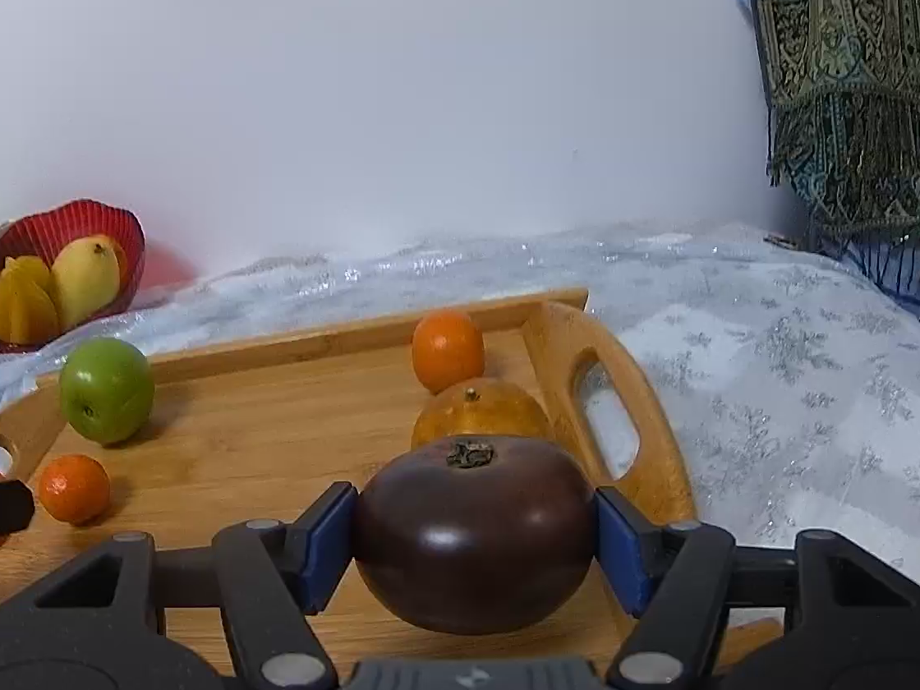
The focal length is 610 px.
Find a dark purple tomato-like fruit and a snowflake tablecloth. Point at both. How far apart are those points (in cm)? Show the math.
Dark purple tomato-like fruit: pixel (475, 546), depth ≈ 11.4 cm
Snowflake tablecloth: pixel (853, 398), depth ≈ 27.6 cm
Difference in the image plane ≈ 19.7 cm
Depth difference = 27.6 - 11.4 = 16.2 cm
Total distance = √(difference in the image plane² + depth difference²) = √(19.7² + 16.2²) = 25.5 cm
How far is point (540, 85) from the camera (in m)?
0.607
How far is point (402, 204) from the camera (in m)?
0.661
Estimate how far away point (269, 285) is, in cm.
54.6
